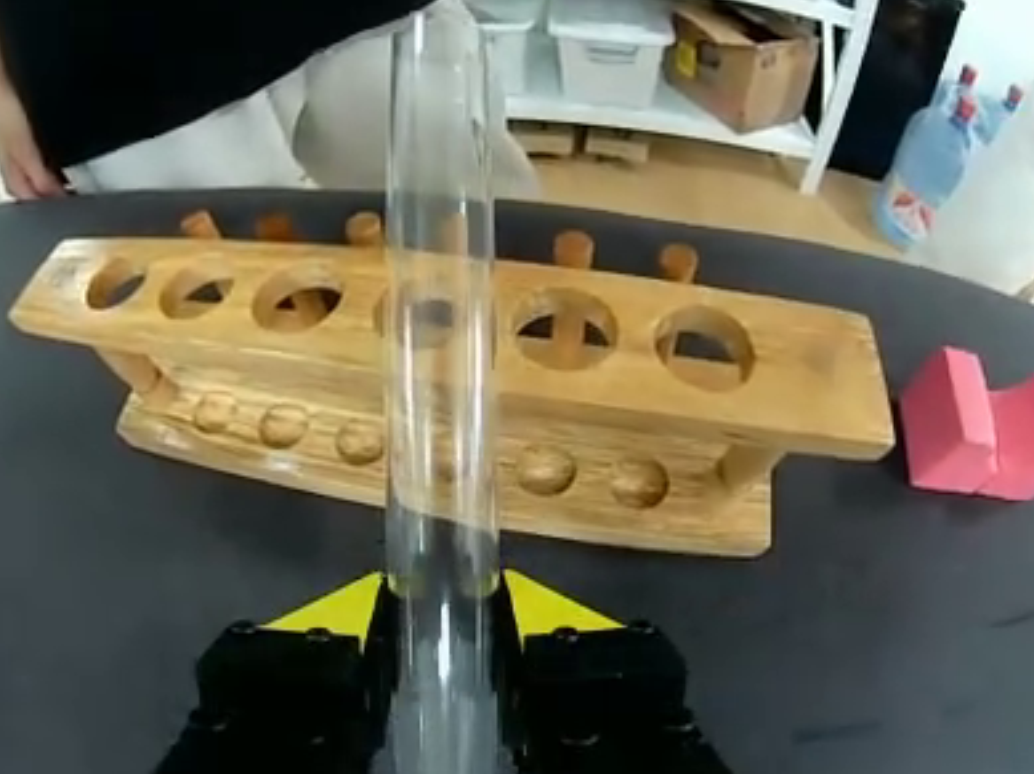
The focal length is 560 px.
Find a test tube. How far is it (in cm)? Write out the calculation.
Location: (437, 320)
Edges: (390, 460), (496, 459)
Apparent size = √((496 − 390)² + (460 − 459)²) = 106 px
Real size ≈ 1.9 cm
Distance from the camera = focal length × real size ÷ apparent size = 560 × 1.9 ÷ 106 = 10.0 cm
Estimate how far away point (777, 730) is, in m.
0.129
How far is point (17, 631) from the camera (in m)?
0.157
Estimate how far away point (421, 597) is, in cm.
9.5
